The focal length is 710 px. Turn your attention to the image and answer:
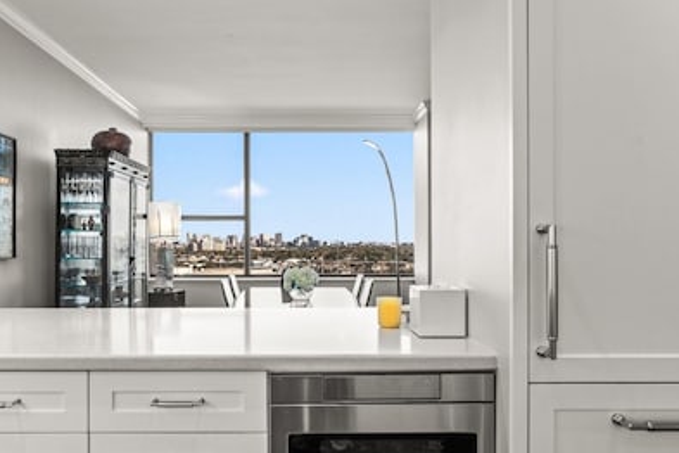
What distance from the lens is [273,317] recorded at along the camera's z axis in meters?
2.53

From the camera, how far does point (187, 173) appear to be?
27.5 ft

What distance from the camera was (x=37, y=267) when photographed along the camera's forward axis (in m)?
4.72

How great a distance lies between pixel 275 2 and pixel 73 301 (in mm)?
2405

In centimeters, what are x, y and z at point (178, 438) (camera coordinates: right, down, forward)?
(-39, 52, 170)

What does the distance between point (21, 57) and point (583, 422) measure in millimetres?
4118

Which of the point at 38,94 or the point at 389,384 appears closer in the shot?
the point at 389,384

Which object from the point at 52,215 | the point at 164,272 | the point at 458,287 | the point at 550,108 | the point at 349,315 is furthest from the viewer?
the point at 164,272

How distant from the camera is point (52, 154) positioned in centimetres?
511

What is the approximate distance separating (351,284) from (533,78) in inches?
270

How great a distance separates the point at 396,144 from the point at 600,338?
22.7 feet

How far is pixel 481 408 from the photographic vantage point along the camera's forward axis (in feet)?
5.70

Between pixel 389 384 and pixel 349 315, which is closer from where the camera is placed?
pixel 389 384

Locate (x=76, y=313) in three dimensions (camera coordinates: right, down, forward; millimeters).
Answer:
(-987, 328, 2602)

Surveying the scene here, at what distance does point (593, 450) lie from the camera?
5.41ft

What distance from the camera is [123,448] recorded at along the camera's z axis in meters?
1.69

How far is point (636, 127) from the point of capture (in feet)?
5.45

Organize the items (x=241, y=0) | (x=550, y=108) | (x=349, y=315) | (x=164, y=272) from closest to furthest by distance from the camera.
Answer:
(x=550, y=108), (x=349, y=315), (x=241, y=0), (x=164, y=272)

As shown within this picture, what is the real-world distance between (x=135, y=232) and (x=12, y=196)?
1690 mm

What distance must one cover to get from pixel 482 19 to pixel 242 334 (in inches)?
43.3

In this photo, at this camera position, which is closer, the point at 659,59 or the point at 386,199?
the point at 659,59

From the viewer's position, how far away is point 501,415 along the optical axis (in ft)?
5.60

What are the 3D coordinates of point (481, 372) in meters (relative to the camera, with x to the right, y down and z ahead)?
(0.35, 0.36, 1.75)
